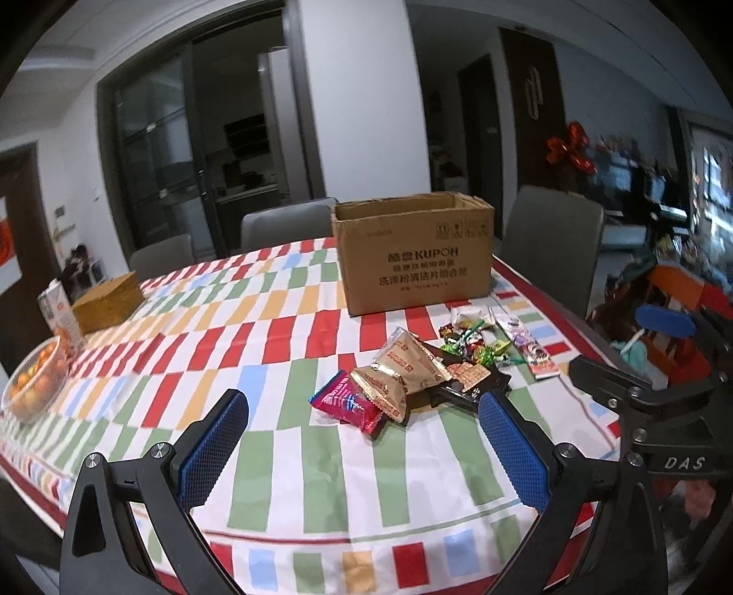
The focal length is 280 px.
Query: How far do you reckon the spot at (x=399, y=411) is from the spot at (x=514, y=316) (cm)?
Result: 24.4 centimeters
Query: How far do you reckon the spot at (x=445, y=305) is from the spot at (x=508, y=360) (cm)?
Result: 14.9 centimeters
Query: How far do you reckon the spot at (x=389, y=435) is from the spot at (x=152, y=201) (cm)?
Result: 209.0 centimeters
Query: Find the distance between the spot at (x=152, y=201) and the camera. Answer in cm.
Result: 143.4 centimeters
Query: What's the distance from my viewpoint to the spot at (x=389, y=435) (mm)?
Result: 249 millimeters
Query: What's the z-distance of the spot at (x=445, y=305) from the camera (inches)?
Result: 16.8 inches
